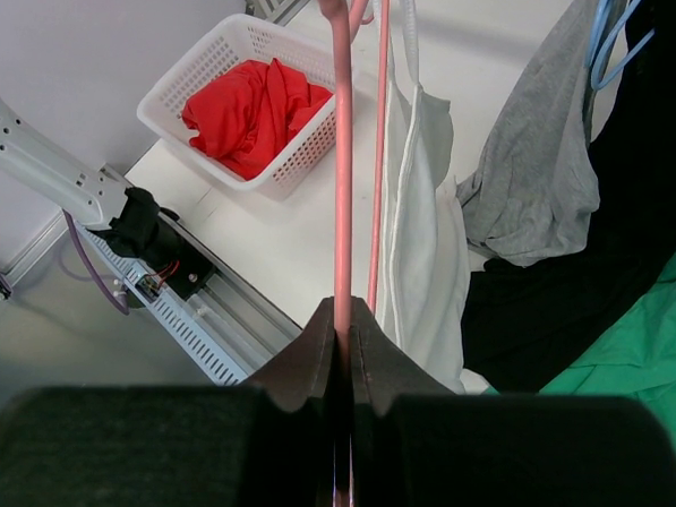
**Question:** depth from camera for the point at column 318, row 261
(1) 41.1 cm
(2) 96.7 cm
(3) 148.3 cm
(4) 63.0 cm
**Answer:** (4)

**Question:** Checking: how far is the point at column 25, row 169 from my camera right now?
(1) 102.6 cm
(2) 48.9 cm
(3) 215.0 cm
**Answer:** (2)

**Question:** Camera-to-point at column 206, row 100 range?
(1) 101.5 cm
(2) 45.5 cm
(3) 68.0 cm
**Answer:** (3)

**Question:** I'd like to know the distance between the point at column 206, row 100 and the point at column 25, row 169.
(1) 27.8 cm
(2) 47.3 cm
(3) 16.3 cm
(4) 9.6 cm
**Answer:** (1)

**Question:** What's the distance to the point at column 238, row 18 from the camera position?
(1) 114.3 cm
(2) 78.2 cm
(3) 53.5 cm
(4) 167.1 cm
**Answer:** (2)

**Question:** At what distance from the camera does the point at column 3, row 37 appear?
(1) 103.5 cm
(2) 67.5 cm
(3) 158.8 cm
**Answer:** (2)

